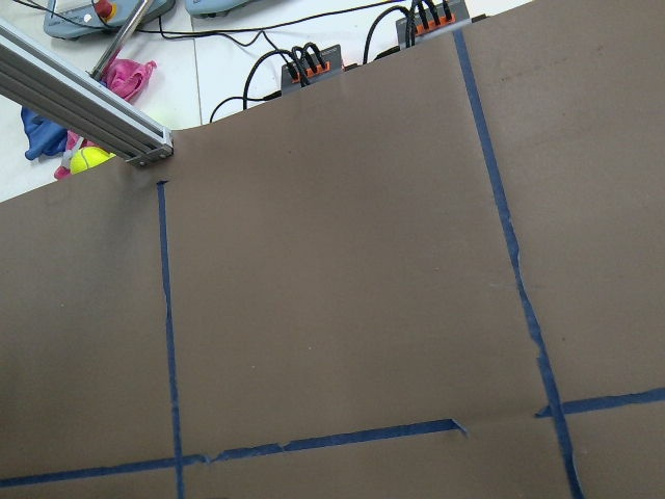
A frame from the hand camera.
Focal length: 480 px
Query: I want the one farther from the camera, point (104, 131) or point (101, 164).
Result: Point (101, 164)
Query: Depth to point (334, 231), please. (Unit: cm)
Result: About 52.8 cm
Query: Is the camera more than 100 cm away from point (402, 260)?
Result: No
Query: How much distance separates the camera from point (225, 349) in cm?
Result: About 54.4 cm
